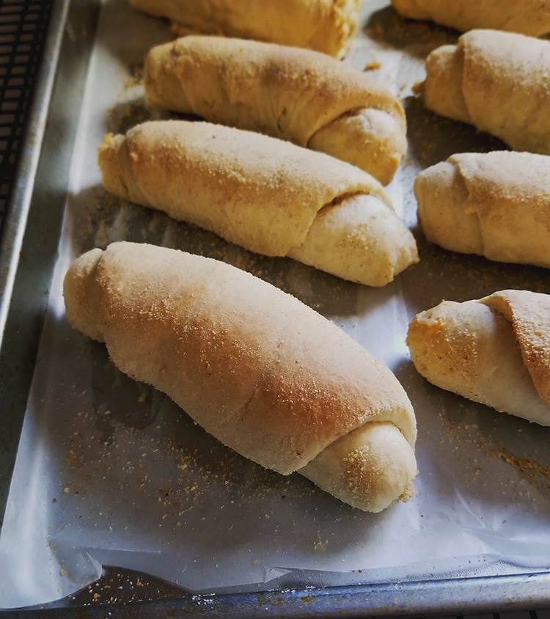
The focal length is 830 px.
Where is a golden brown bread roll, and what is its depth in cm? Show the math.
Location: (251, 368)
Edges: (78, 259), (416, 471)
Size in the image = √((416 − 78)² + (471 − 259)²) = 399 px
Physical size ≈ 13.5 cm
Distance from the camera = focal length × physical size / size in the image = 830 × 13.5 / 399 = 28.1 cm
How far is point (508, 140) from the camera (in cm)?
36.2
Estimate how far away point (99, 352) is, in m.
0.324
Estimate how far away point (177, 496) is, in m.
0.290
